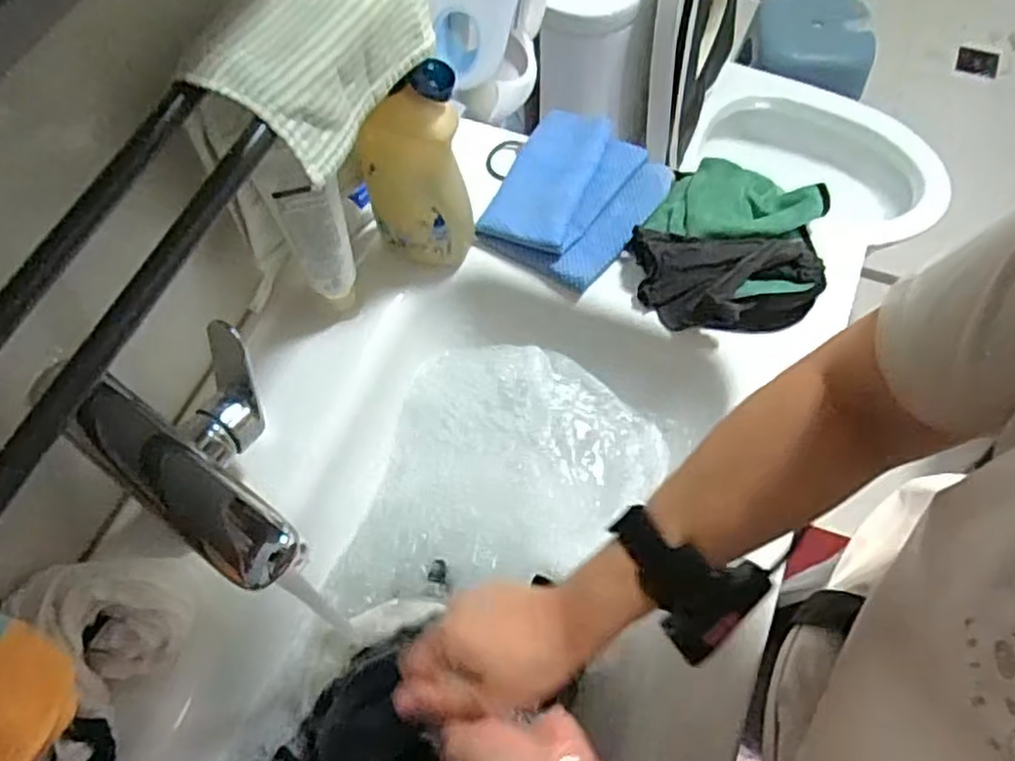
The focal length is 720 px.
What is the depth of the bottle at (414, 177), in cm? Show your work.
Endpoints: (422, 61), (449, 270)
True size ≈ 16.9 cm
Apparent size = √((449 − 422)² + (270 − 61)²) = 211 px
Distance = focal length × true size ÷ apparent size = 720 × 16.9 ÷ 211 = 57.7 cm
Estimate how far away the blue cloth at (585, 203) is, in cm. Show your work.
Endpoints: (608, 123), (511, 260)
True size ≈ 15.5 cm
Apparent size = √((608 − 511)² + (260 − 123)²) = 168 px
Distance = focal length × true size ÷ apparent size = 720 × 15.5 ÷ 168 = 66.4 cm
